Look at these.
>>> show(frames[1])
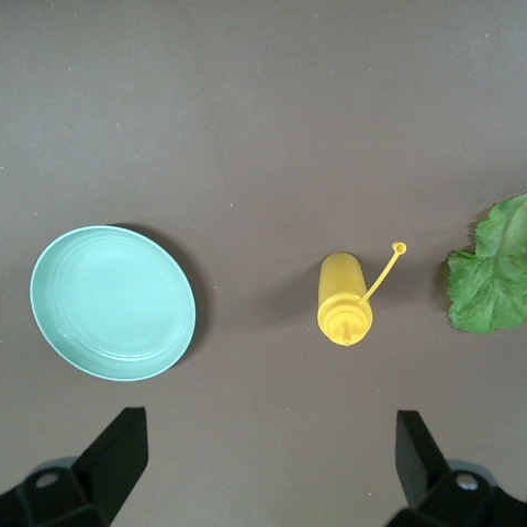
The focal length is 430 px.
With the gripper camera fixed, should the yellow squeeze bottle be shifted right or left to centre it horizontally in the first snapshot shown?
left

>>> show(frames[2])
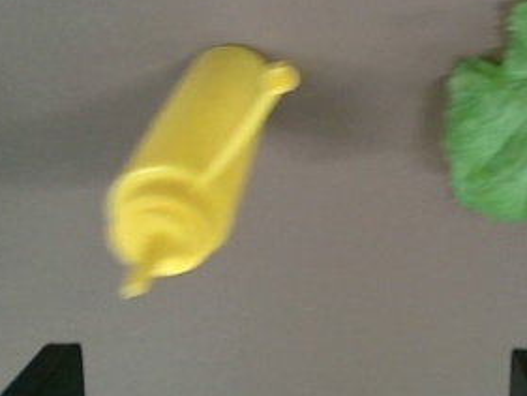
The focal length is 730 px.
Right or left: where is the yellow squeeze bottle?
left

